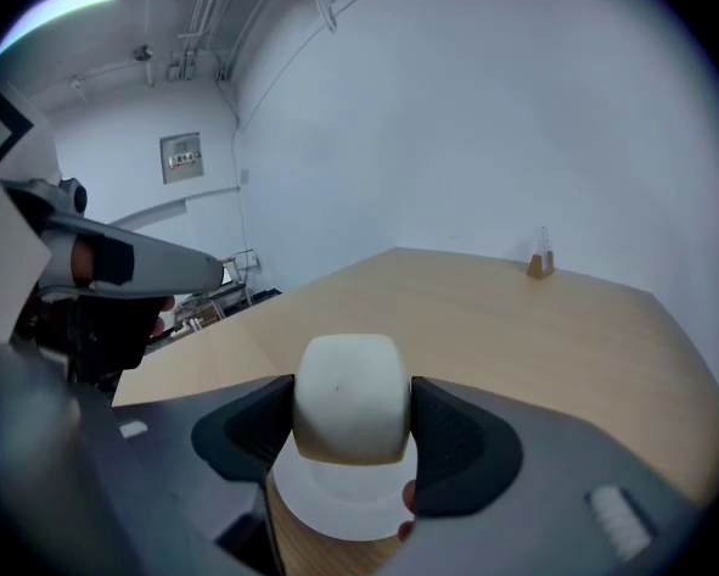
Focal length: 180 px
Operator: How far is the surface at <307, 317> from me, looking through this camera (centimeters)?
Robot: 36.5 centimeters.
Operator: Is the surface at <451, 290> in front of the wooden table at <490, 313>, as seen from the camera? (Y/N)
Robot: N.
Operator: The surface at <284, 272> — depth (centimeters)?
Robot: 167.3 centimeters.
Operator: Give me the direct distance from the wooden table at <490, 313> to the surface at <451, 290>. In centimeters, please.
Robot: 10.8 centimeters.
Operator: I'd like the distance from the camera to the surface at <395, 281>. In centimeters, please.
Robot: 46.6 centimeters.
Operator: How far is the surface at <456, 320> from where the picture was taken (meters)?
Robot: 0.292 meters.
